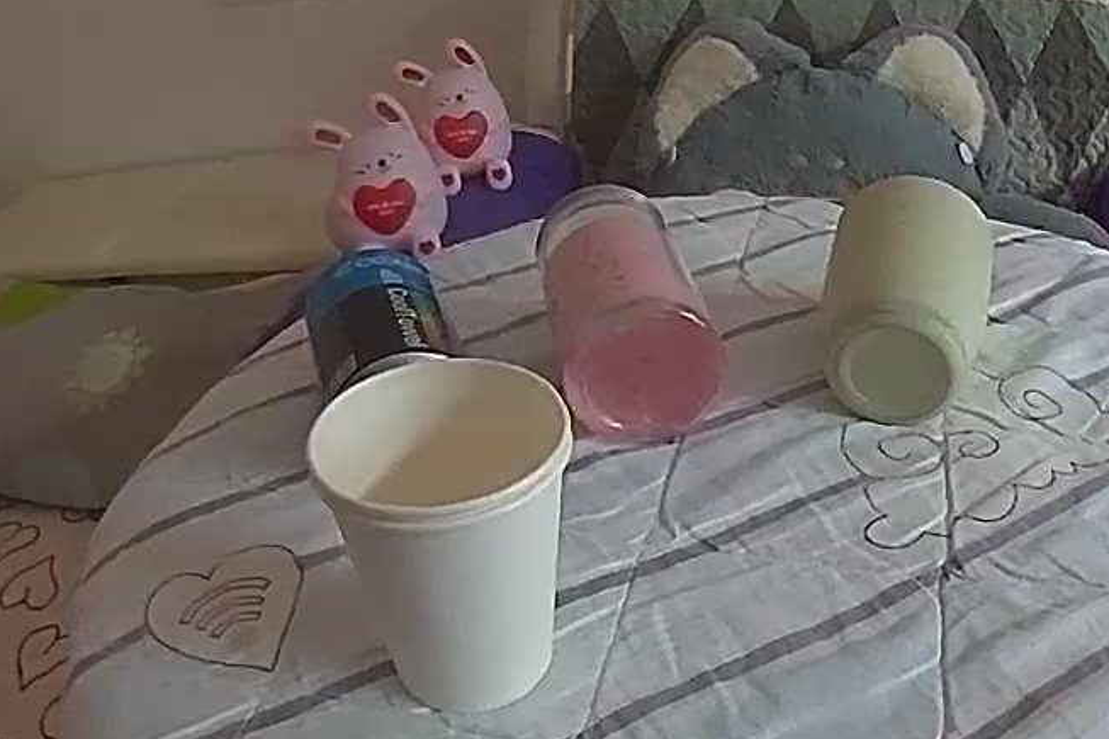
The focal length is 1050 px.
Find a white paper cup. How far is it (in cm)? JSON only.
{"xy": [455, 539], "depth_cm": 27.6}
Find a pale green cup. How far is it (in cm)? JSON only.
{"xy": [906, 318], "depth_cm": 41.5}
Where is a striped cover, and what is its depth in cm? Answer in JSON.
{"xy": [931, 692], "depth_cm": 32.4}
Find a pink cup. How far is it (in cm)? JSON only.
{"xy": [625, 327], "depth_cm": 41.7}
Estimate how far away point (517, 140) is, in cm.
121.5
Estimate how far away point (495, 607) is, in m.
0.300
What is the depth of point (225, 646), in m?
0.356
